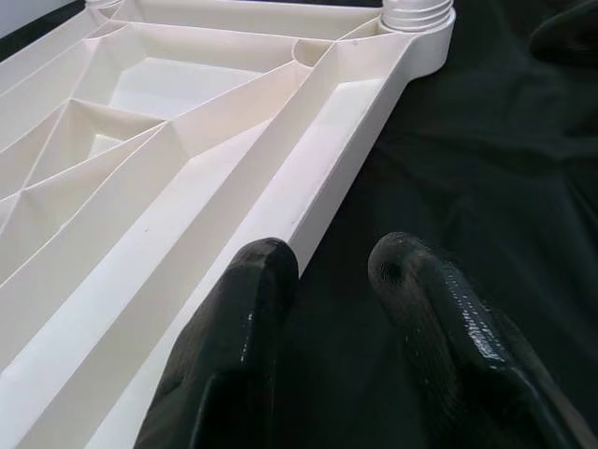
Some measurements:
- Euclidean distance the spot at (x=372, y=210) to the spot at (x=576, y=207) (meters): 0.100
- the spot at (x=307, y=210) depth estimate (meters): 0.164
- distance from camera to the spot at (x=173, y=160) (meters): 0.207
